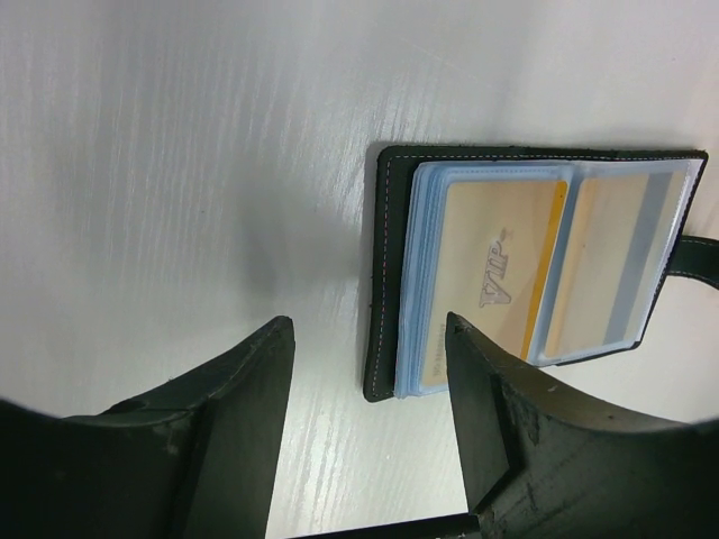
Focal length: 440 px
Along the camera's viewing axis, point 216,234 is 14.0 cm out.
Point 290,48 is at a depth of 12.6 cm.
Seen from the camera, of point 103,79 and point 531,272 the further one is point 531,272.
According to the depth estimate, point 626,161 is 17.4 cm from the camera.
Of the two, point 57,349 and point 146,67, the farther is point 57,349.
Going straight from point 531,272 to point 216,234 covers 12.2 cm.
